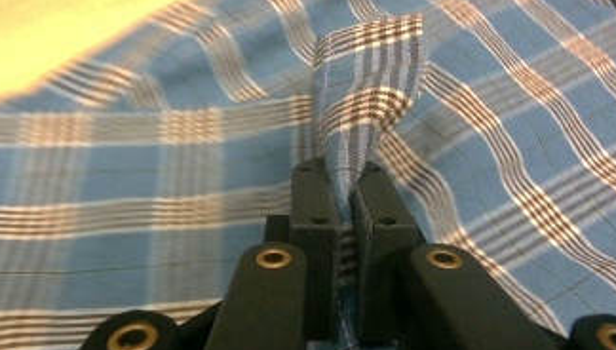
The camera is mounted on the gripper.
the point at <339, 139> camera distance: 10.4 cm
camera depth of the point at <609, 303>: 12.5 cm
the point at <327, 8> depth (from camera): 17.6 cm
